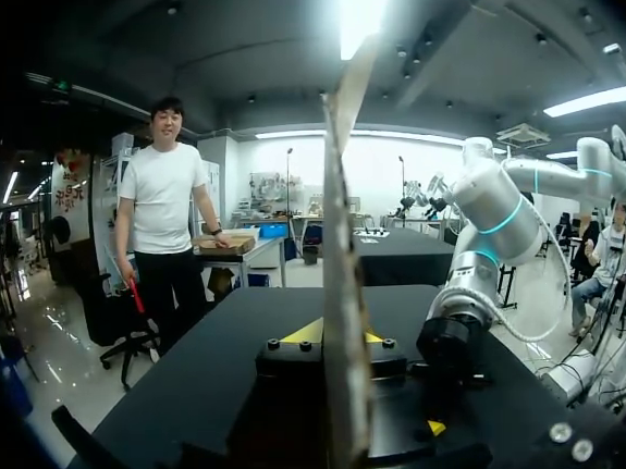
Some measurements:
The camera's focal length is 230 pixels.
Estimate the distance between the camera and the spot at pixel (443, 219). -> 3.85 metres.
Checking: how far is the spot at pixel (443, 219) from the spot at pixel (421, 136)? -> 1.89 metres.
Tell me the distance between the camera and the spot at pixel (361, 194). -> 4.70 metres.
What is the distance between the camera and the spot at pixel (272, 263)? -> 3.75 metres.
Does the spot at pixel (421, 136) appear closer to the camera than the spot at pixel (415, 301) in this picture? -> Nope.
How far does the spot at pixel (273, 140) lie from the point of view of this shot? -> 4.81 metres.
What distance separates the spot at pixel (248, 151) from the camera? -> 4.85 metres.
